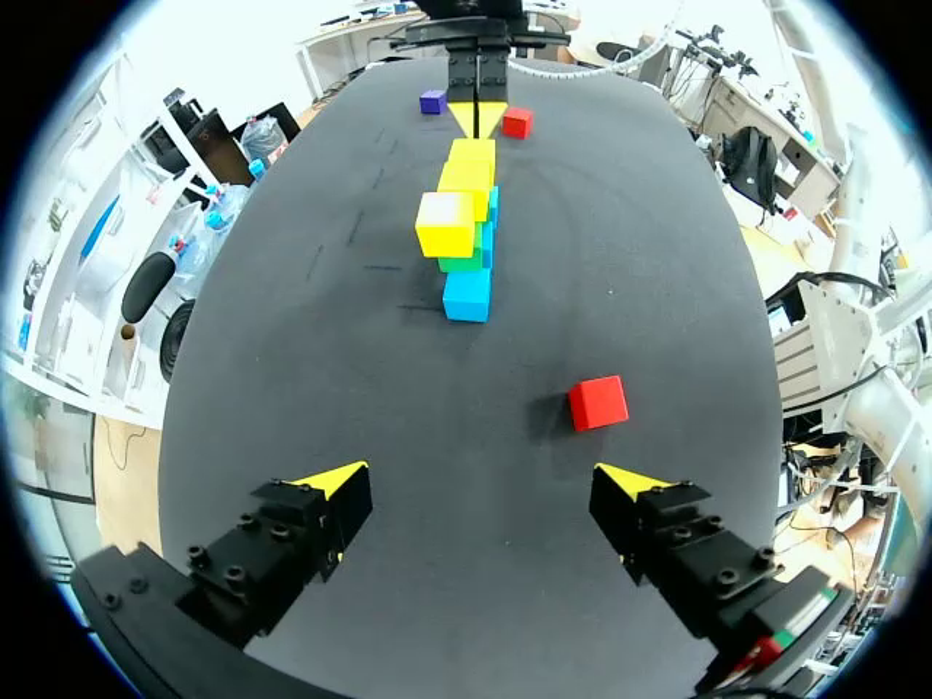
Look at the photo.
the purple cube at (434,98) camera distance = 0.310 m.
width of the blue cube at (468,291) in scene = 0.032 m.
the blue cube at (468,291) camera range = 0.208 m.
